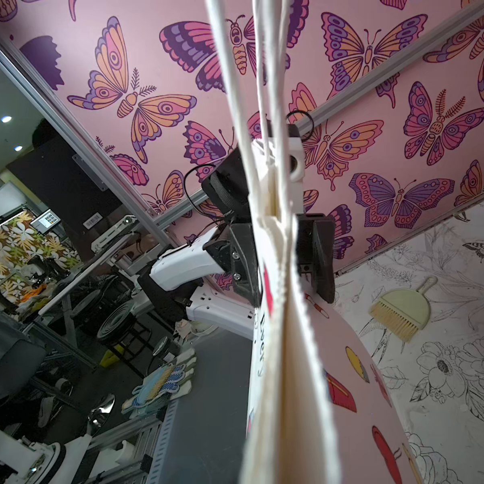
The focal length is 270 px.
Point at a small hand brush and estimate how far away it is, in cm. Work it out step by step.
Location: (401, 308)
Opposite edges: (387, 328), (434, 276)
Span in the image = √((434 - 387)² + (328 - 276)²) = 70 px
Physical span ≈ 15.8 cm
Depth = focal length × physical span / span in the image = 270 × 15.8 / 70 = 60.9 cm
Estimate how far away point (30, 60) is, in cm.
57.8
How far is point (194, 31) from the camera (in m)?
0.58
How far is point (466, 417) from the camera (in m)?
0.41
